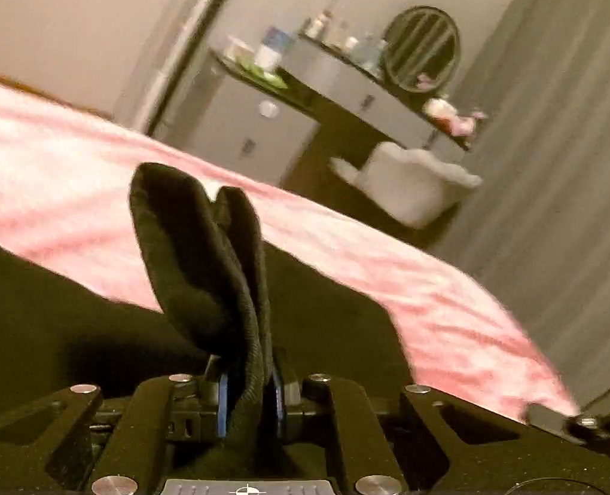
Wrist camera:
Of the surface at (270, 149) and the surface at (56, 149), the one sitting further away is the surface at (270, 149).
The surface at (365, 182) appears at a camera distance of 162 centimeters.
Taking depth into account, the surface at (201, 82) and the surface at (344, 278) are 113 centimeters apart.
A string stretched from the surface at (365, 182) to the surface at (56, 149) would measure 131 centimeters.
